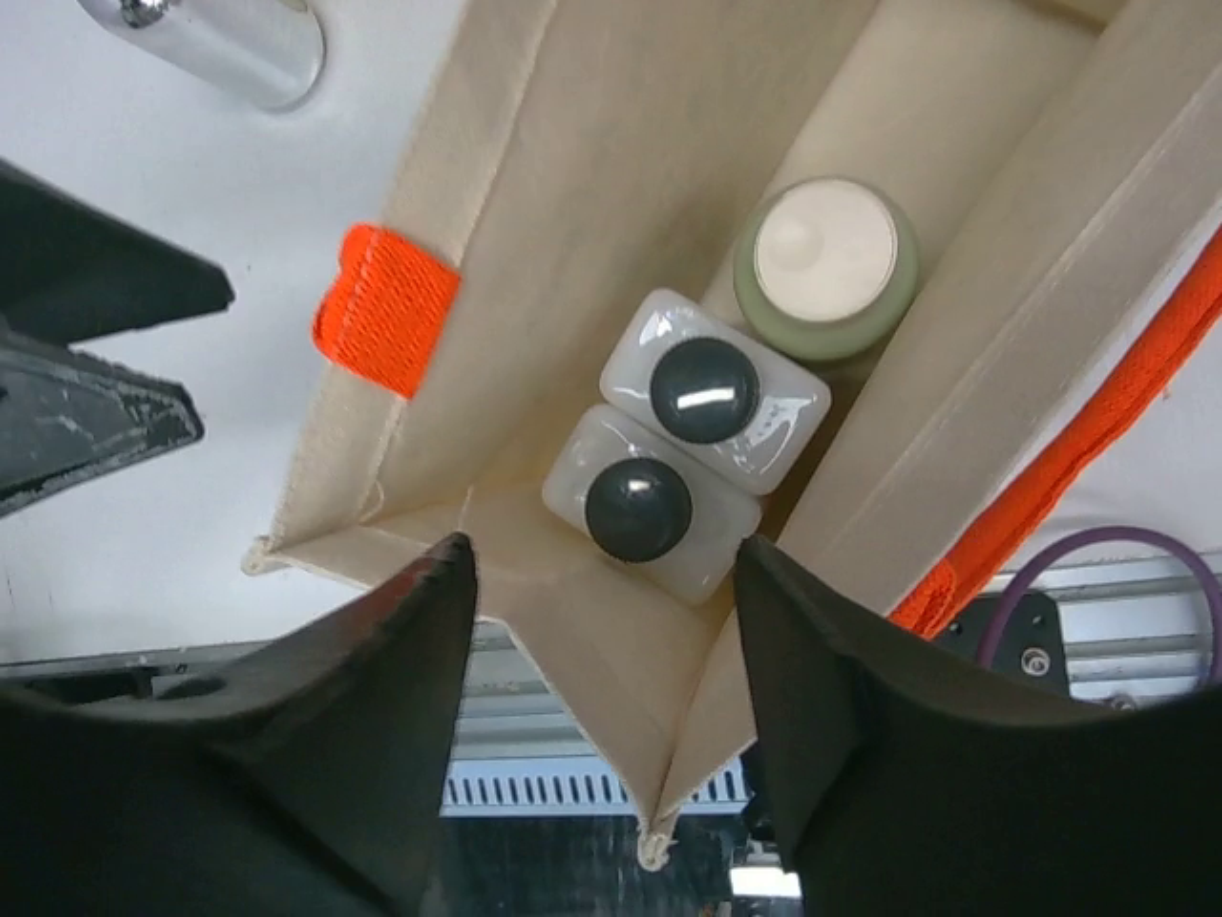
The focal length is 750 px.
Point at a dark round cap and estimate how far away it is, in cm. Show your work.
Pixel: (638, 501)
Opposite edges: (585, 511), (692, 511)
Size in the image = 692 - 585 = 107 px
Actual size: about 3.6 cm
Depth = focal length * actual size / size in the image = 750 * 3.6 / 107 = 25.2 cm
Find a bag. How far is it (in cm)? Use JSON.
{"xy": [600, 142], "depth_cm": 22.8}
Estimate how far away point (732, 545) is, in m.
0.25
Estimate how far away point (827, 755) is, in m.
0.09
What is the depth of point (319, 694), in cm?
7.2
